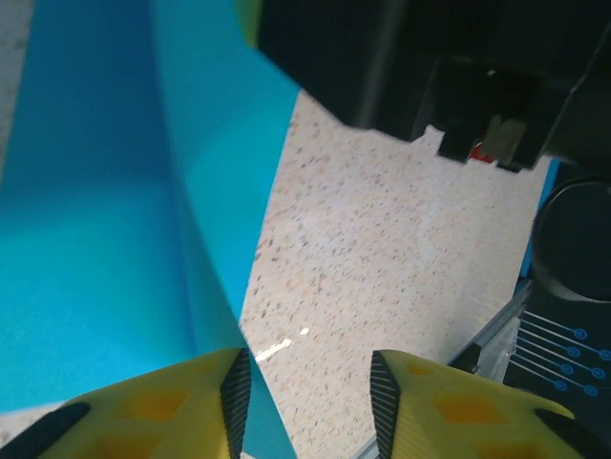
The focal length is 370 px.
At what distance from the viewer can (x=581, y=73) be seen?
0.065 m

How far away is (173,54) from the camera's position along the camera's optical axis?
0.408 feet

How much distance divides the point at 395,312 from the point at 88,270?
9.25 inches

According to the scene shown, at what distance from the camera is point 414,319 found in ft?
1.096

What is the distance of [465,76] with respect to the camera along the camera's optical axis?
3.65 inches

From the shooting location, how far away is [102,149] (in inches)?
4.65

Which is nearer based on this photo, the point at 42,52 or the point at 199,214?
the point at 42,52

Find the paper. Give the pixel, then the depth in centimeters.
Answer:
[95, 239], 12.5 centimeters

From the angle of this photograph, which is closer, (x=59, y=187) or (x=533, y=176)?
(x=59, y=187)

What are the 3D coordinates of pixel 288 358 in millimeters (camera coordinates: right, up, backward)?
(-10, -76, -220)

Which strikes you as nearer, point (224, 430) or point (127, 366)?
point (224, 430)

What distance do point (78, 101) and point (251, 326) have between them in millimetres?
126

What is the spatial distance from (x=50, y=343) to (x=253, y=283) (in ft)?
0.278

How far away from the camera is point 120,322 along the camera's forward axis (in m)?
0.140

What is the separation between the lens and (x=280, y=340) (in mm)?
210

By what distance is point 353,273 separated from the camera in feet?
0.790

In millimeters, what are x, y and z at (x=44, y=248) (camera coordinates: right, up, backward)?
(-81, -6, -115)

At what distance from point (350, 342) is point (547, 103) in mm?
222
